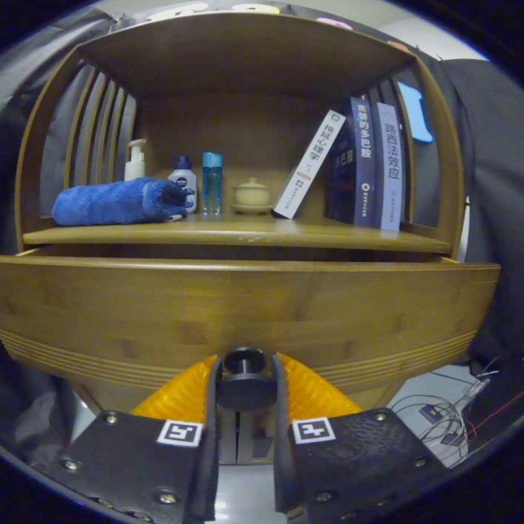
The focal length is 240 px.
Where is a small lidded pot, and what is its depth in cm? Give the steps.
Location: (251, 192)
Edge pixels: (233, 195), (269, 195)
Size in the image = 269 − 233 = 36 px
Actual size ≈ 6.7 cm
Distance from the camera = focal length × actual size / size in the image = 240 × 6.7 / 36 = 44.7 cm
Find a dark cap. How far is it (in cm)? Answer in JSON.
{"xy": [183, 163], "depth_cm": 42.9}
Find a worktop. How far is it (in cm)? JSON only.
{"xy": [243, 233], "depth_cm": 20.4}
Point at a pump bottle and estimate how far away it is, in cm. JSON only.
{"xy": [134, 159], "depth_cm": 39.8}
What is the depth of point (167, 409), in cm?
8.5
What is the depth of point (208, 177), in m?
0.42
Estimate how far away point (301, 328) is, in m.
0.15
